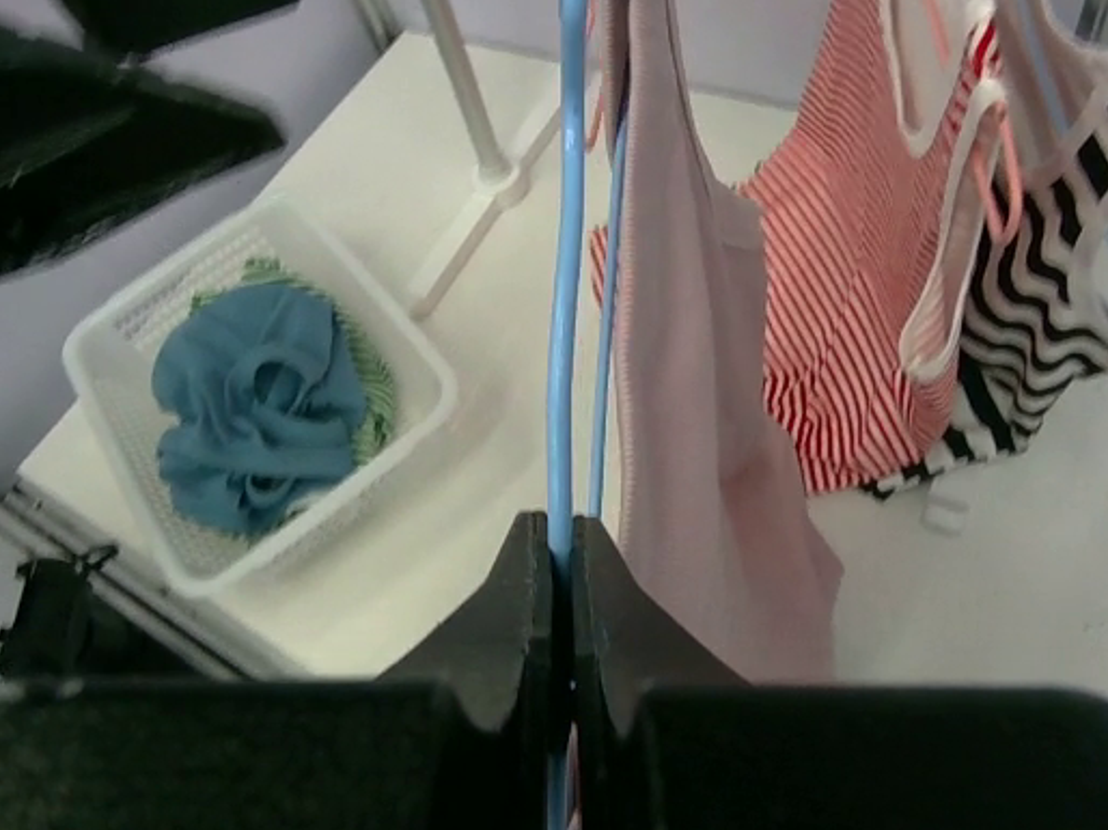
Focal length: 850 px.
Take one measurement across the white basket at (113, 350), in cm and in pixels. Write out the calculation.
Actual size ≈ 26.9 cm
Opposite edges: (122, 485), (396, 302)
Size in pixels = sqrt((396 - 122)^2 + (485 - 302)^2) = 329 px
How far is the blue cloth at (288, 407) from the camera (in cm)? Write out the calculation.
Actual size ≈ 15.7 cm
Opposite edges: (177, 415), (364, 402)
Size in pixels = sqrt((364 - 177)^2 + (415 - 402)^2) = 187 px
Depth = focal length * actual size / size in pixels = 850 * 15.7 / 187 = 71.4 cm
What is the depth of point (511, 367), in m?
0.784
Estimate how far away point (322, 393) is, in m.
0.716
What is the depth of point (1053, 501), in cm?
61.7
